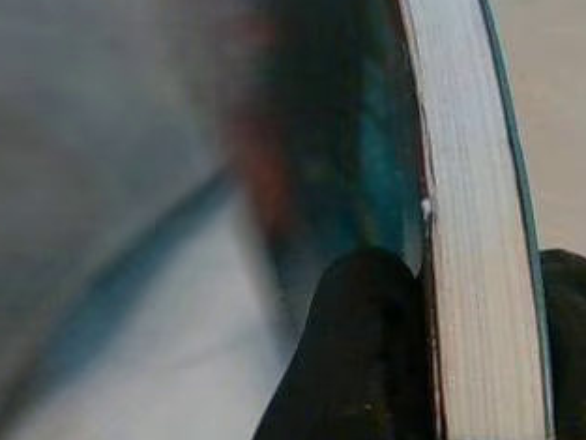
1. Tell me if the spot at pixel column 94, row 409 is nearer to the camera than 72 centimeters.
yes
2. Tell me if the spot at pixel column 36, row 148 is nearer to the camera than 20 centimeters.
no
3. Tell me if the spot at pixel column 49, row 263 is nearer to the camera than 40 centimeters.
yes
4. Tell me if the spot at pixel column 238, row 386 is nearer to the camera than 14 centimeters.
no
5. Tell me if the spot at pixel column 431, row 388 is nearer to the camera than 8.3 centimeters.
yes
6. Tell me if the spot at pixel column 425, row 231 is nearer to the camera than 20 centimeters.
yes
